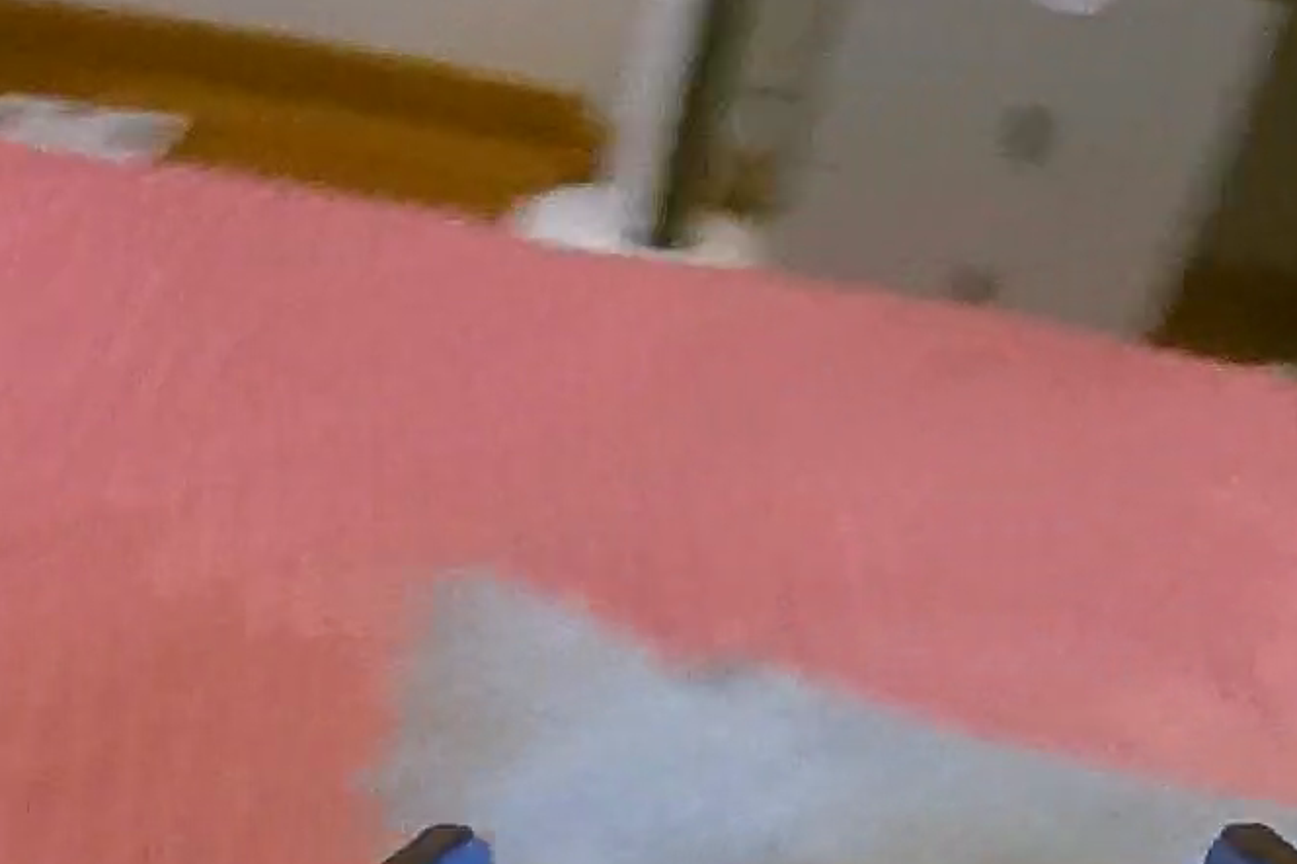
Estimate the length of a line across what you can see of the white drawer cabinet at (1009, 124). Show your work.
Real size ≈ 41.4 cm
Edge pixels: (814, 64), (1220, 189)
Size in pixels = √((1220 - 814)² + (189 - 64)²) = 425 px
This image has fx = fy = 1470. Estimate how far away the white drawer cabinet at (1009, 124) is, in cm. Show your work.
Depth = focal length × real size / size in pixels = 1470 × 41.4 / 425 = 143.2 cm
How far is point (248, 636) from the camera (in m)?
0.315
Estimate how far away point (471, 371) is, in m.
0.418
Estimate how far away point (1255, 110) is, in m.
1.415
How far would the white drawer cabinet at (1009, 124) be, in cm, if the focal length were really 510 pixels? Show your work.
Depth = focal length × real size / size in pixels = 510 × 41.4 / 425 = 49.7 cm
